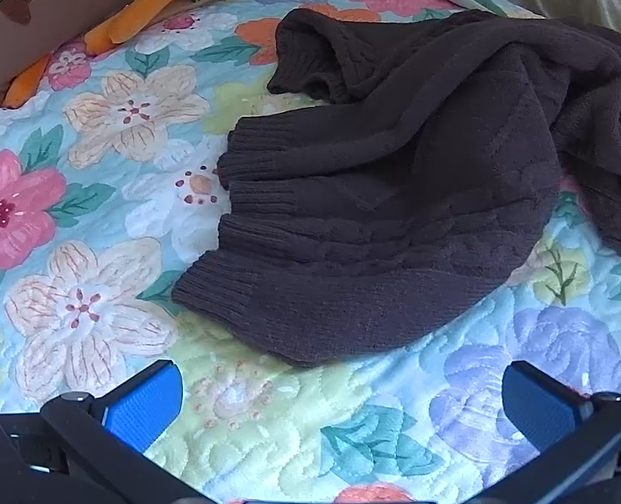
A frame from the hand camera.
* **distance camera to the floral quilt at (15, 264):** 15.5 inches
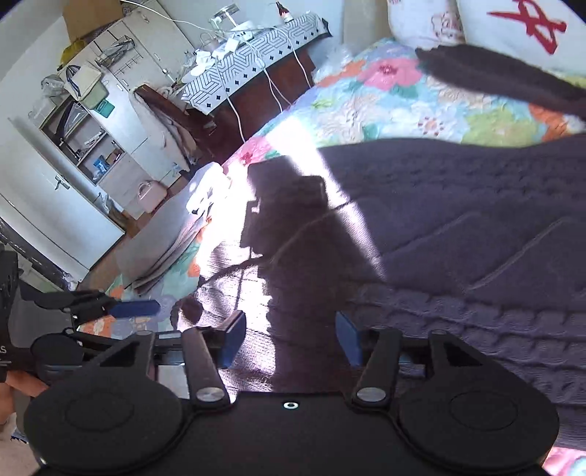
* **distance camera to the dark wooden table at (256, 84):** 36.6 inches
